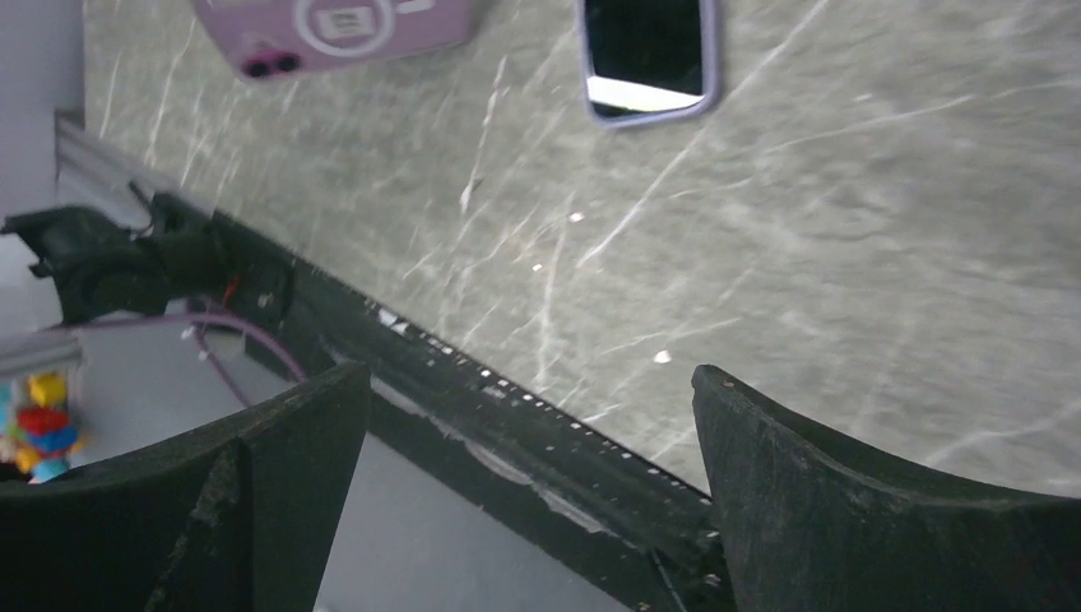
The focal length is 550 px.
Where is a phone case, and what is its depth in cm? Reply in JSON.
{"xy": [279, 37], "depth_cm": 31.3}
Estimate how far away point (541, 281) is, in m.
0.386
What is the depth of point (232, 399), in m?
0.583
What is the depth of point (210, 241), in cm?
51.0
